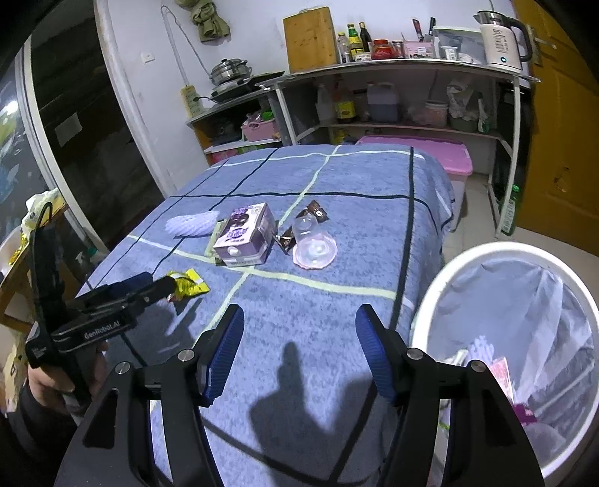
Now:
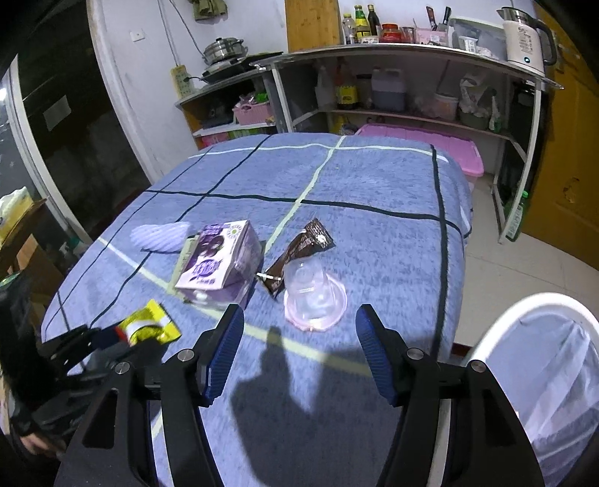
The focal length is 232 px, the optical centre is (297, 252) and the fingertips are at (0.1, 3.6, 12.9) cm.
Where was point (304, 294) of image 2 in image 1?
[307, 247]
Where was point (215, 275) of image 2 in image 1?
[244, 236]
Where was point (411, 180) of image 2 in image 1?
[389, 173]
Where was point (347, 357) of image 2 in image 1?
[338, 284]
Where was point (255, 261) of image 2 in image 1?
[271, 230]
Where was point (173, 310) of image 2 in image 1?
[206, 272]
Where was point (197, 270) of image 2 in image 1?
[229, 235]
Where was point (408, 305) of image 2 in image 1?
[380, 248]
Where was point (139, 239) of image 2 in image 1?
[173, 227]
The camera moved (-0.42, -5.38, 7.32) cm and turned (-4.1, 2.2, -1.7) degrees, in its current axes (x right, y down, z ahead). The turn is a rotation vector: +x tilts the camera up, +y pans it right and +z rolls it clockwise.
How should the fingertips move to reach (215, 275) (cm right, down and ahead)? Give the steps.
In image 1: (244, 236)
Lens distortion: small
With the camera's turn undone = (244, 236) rotated by (4.1, -2.2, 1.7) degrees = (235, 217)
Parallax in y = 217 - 275 = -58 px
Pixels from centre = 217 - 252 = -35 px
Depth = (focal length · move down - pixels from centre · move ahead) / parallax = (232 · (-5.38) - (-35) · 7.32) / (-58) = (-1248.16 - (-256.2)) / (-58) = -991.96 / (-58) = 17.1 cm
Right of the camera ≈ -6.4 cm
Down from the camera ≈ 1.8 cm
Offset = (right, down, depth) - fingertips = (-6.4, 1.8, 17.1) - (0.1, 3.6, 12.9) = (-6.5, -1.8, 4.2) cm
If I closed now, would that point be between the fingertips? no
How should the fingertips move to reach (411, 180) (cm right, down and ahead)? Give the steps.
In image 1: (389, 173)
Lens distortion: too large to triangulate
Depth ≈ 24.7 cm
Right of the camera ≈ 13.8 cm
Down from the camera ≈ -8.7 cm
Offset = (right, down, depth) - fingertips = (13.8, -8.7, 24.7) - (0.1, 3.6, 12.9) = (13.7, -12.3, 11.8) cm
If I closed now, would that point be between the fingertips? no
